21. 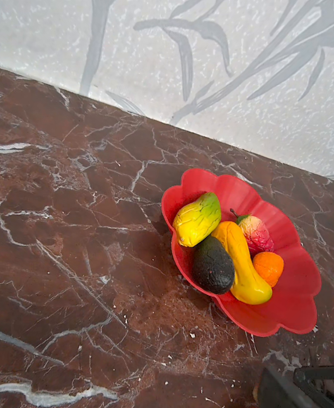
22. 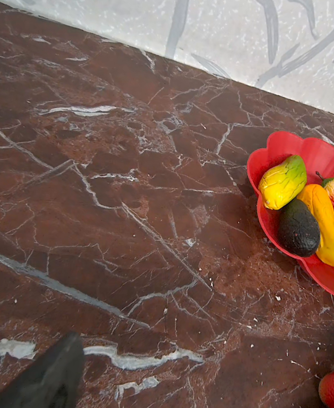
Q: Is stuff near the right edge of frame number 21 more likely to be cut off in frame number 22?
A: yes
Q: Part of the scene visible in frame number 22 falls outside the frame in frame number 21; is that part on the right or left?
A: left
